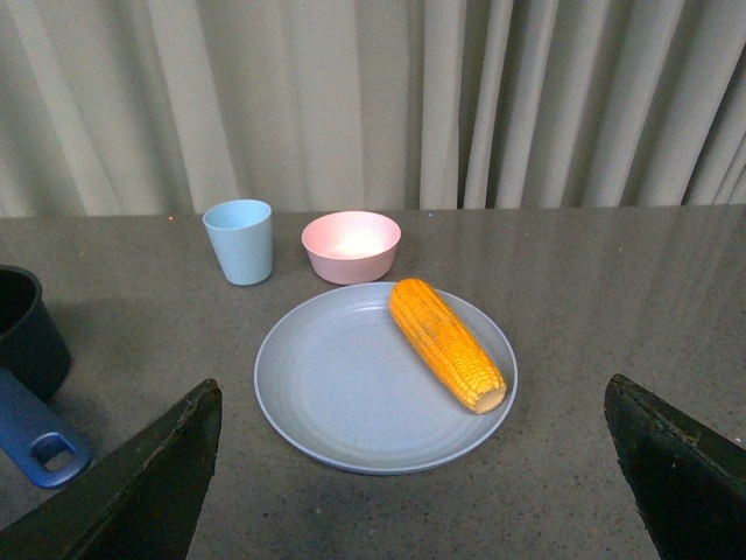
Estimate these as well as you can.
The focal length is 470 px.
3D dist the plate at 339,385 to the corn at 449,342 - 4 in
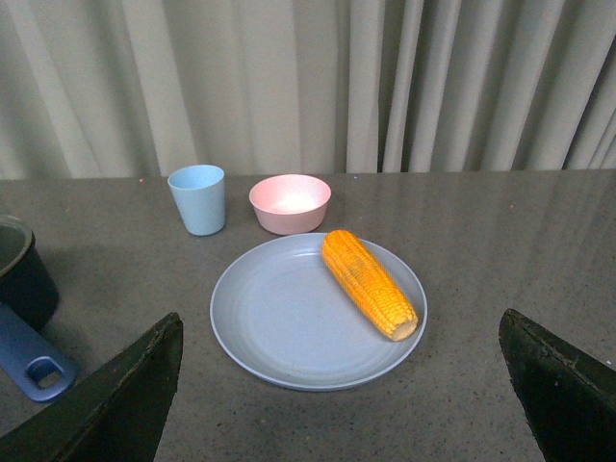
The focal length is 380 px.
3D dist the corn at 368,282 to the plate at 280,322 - 4 in
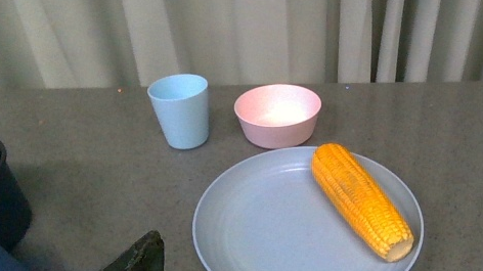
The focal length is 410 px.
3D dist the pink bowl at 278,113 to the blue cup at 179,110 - 6 in
